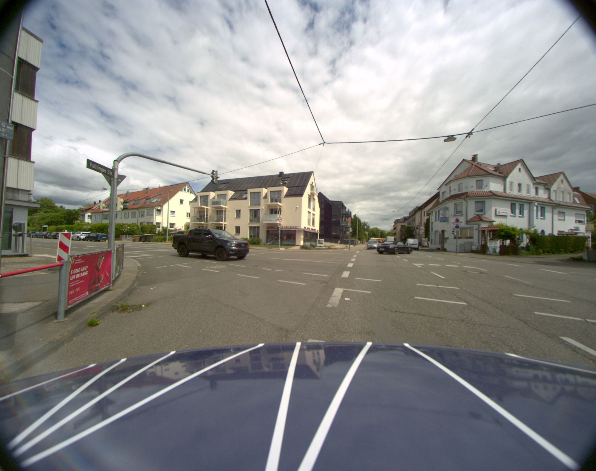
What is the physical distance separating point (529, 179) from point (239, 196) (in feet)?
140

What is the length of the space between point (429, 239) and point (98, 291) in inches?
2101

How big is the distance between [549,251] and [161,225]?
2465 inches

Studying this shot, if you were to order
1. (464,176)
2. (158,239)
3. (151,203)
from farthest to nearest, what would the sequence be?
(151,203) > (158,239) > (464,176)

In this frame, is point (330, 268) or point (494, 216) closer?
point (330, 268)

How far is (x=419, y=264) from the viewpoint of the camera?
499 inches

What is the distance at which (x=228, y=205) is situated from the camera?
35299 millimetres

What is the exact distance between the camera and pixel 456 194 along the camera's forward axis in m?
29.4

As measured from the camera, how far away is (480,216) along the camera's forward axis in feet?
86.7

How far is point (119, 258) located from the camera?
12.8 m

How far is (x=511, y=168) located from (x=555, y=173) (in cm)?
1076

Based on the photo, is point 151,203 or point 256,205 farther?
point 151,203

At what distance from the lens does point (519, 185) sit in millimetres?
28628

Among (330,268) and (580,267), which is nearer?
(330,268)

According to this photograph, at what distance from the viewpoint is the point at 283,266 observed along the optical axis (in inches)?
422

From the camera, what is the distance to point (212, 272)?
898 centimetres

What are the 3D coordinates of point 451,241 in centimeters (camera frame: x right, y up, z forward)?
(2151, -45, 2967)

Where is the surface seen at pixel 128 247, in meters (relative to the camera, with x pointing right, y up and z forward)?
(-17.15, -0.96, 21.08)

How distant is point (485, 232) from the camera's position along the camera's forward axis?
25.9m

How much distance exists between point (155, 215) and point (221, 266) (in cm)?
4339

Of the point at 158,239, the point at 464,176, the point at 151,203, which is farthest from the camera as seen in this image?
the point at 151,203

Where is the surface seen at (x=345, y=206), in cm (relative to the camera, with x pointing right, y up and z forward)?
(1169, 797, 5320)

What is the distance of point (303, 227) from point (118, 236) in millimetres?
34894
